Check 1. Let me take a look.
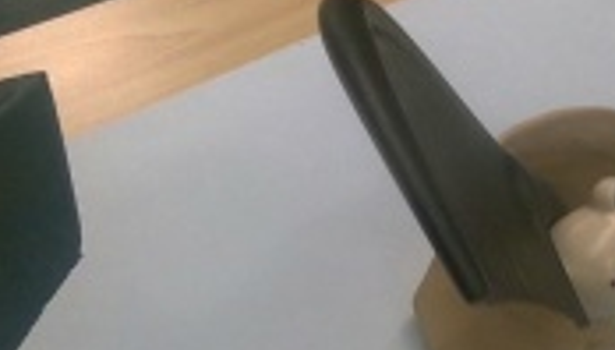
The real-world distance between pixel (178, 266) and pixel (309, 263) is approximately 4.7 cm.
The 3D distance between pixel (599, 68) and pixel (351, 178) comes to 14.5 cm.
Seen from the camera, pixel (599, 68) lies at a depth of 36.5 cm.
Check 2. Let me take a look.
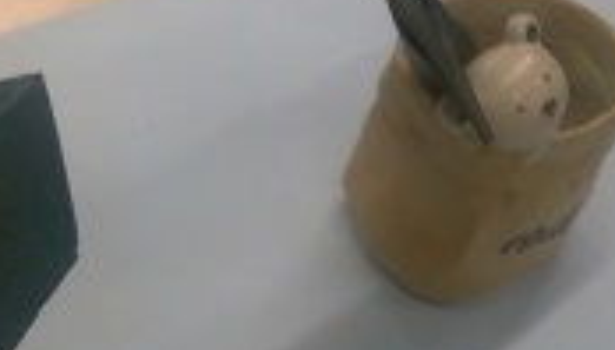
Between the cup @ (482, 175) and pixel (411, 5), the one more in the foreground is pixel (411, 5).
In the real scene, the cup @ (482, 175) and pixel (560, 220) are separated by 4.5 cm, point to point.
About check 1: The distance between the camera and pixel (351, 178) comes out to 31.6 cm.
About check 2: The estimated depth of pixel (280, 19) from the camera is 34.6 cm.
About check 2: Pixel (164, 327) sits 24.5 cm from the camera.
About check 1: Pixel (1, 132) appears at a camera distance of 7.9 cm.
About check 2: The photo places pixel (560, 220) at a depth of 23.5 cm.
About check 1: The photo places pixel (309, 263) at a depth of 28.9 cm.
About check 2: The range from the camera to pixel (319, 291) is 25.7 cm.
